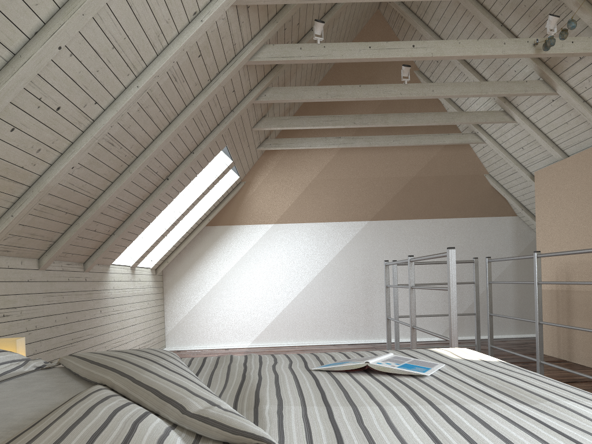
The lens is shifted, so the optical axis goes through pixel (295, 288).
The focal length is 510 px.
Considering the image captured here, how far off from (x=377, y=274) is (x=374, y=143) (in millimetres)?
1440

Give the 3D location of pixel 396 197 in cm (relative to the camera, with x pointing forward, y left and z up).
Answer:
(522, -103, 93)

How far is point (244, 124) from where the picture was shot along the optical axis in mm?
3676

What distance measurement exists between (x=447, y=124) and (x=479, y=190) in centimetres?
144

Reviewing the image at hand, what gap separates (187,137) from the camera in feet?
9.82

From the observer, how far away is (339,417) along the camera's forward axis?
0.82 m

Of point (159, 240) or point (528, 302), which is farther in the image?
point (528, 302)

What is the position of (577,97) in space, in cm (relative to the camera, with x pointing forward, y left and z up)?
(330, -183, 124)

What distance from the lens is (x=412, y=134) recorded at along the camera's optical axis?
4552mm

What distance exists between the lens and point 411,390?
3.32ft

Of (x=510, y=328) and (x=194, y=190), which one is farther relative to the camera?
(x=510, y=328)

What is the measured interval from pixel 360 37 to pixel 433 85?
1.28 m

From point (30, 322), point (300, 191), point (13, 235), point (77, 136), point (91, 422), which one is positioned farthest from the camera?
point (300, 191)

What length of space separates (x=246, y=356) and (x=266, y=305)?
12.6ft

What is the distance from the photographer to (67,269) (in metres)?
2.99

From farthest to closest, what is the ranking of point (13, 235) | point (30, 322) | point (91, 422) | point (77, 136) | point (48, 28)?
point (30, 322), point (13, 235), point (77, 136), point (48, 28), point (91, 422)

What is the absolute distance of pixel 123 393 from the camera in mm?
1049

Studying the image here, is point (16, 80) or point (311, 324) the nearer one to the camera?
point (16, 80)

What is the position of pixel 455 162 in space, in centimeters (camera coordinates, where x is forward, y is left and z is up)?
(502, -158, 124)

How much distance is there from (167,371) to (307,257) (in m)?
4.32

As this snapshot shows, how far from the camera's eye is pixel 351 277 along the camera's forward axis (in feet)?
17.7

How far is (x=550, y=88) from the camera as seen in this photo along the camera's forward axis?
3.37 metres

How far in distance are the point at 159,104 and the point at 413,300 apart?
1.85 meters
